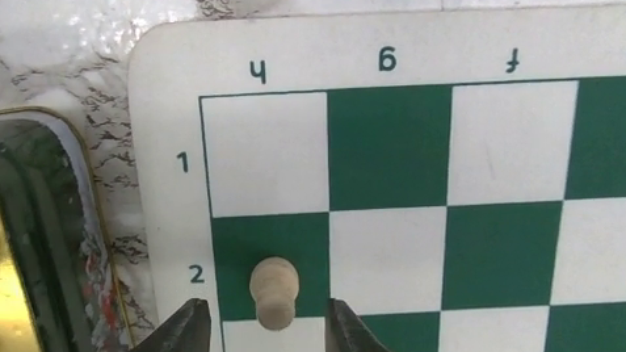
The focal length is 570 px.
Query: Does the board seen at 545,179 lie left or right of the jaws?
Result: To reach the board seen at 545,179, the hand has to go right.
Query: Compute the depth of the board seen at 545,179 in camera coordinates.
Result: The photo places the board seen at 545,179 at a depth of 7.0 in.
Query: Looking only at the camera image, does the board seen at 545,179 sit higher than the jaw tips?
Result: Yes.
